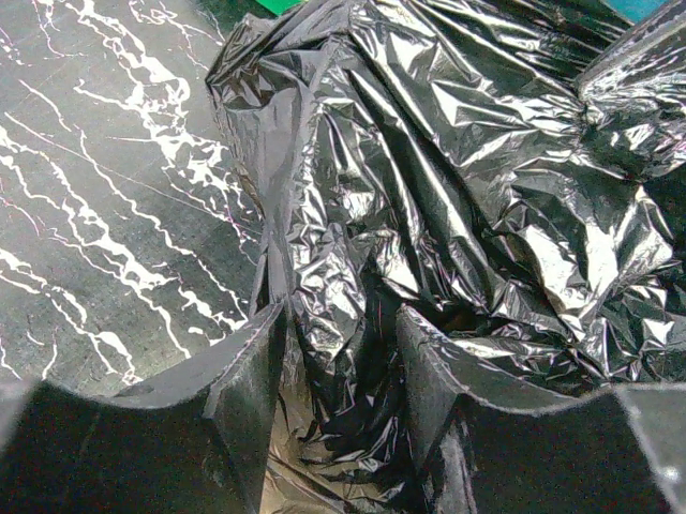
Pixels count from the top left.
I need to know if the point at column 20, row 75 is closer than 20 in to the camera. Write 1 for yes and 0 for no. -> 1
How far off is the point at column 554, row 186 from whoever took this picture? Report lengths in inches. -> ~6.5 in.
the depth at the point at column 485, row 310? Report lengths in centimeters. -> ~16.9 cm.
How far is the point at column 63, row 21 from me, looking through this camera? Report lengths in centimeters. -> ~35.2 cm.
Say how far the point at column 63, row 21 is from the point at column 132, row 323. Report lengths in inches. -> ~10.4 in.
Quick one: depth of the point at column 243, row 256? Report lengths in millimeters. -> ~376 mm.
